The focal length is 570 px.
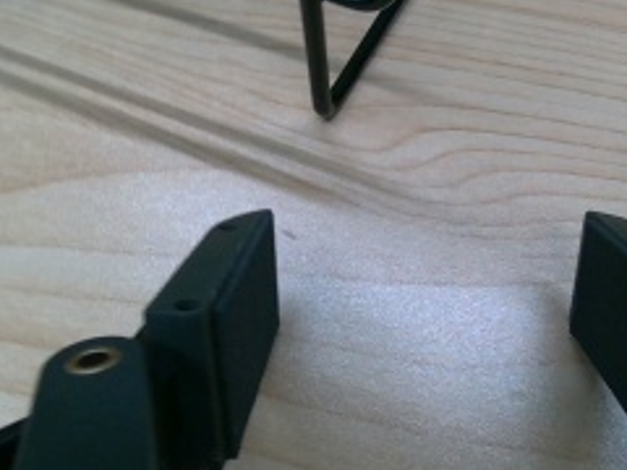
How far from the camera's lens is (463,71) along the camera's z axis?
13.5cm

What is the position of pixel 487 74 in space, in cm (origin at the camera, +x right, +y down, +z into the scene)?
(4.2, -3.9, 13.4)

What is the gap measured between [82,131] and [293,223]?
56 millimetres

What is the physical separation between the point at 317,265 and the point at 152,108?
5.8 cm

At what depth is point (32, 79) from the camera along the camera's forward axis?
14.7 centimetres

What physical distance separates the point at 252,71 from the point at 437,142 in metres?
0.049

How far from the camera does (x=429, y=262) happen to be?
11.2cm

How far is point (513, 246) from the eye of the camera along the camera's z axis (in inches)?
4.38

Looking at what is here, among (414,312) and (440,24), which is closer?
(414,312)

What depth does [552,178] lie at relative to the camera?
0.118 metres

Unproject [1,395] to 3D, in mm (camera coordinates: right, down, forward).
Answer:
(-55, 29, 108)

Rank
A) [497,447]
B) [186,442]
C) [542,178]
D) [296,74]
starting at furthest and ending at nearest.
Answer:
[296,74] → [542,178] → [497,447] → [186,442]

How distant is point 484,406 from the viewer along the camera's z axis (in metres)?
0.097

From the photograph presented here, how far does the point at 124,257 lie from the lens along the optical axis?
0.120m

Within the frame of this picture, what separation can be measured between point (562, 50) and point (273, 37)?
0.073 metres

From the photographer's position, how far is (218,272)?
2.94 inches

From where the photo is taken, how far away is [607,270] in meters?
0.078

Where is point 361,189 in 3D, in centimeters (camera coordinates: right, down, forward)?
(1.1, -1.0, 12.2)

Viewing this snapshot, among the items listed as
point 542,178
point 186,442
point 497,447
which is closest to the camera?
point 186,442

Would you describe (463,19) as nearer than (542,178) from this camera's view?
No

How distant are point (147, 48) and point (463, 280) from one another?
99 millimetres

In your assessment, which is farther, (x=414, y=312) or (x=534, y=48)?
(x=534, y=48)

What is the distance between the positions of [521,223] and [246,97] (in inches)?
2.75
